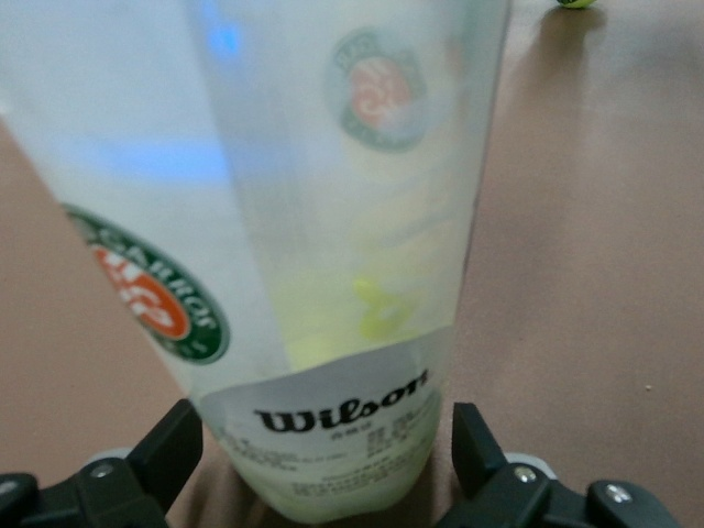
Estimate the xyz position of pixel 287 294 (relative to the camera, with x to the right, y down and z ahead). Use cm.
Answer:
(-1.2, 0.5, 7.6)

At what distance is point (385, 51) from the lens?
59 millimetres

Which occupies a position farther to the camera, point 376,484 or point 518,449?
point 518,449

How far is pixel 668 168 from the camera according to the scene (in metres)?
0.26

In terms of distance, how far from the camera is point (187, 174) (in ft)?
0.21

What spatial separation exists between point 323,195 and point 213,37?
27 millimetres

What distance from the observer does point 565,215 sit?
0.24 m

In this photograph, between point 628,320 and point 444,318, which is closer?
point 444,318

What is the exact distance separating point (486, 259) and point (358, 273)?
156mm

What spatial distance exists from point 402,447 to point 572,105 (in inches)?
12.34

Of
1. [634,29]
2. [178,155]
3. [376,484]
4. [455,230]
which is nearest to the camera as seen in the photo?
[178,155]

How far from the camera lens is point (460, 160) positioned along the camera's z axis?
0.271 feet

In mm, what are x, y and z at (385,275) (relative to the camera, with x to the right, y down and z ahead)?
(6, 1, 80)

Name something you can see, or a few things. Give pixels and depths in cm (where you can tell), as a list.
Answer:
- can (331,220): 7.3 cm
- ball (572,3)

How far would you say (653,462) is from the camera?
147 mm

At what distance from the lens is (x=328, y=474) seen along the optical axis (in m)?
0.11

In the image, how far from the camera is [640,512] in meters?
0.09

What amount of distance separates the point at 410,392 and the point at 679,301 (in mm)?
163
